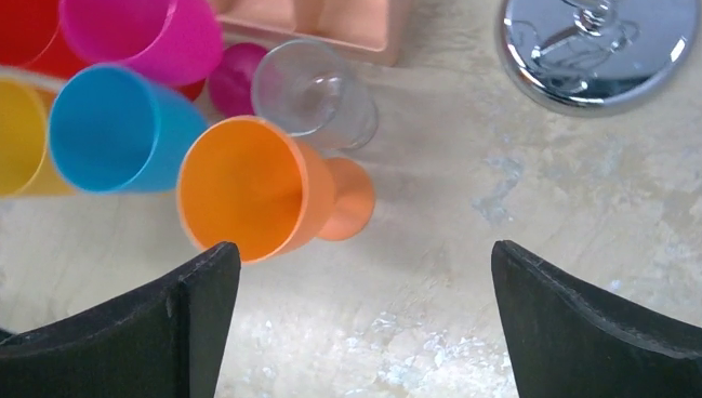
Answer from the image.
**Measure how far the rack at (600, 21) and the spot at (368, 134) are from each other. Give it in millimetres.**
about 199 millimeters

**Is the spot at (85, 21) located more distant from the camera compared to the spot at (599, 346)?**
yes

**how far is it the spot at (259, 197) to the spot at (402, 1)
Give it in millimetres.**
about 200 millimeters

**Tell me the distance between the camera and the rack at (600, 21). Give it in millimetres.**
about 345 millimeters

**is the spot at (402, 1) more distant from the lens than the spot at (259, 197)**
yes

**What distance separates the spot at (650, 347) from the camera in millimetres?**
about 65 millimeters

**Is the spot at (368, 134) nearer the camera than the spot at (90, 53) is?**
no

**What's the as-the-crow-flies distance from the spot at (599, 346) to the spot at (90, 53) in millimetres?**
about 338 millimeters

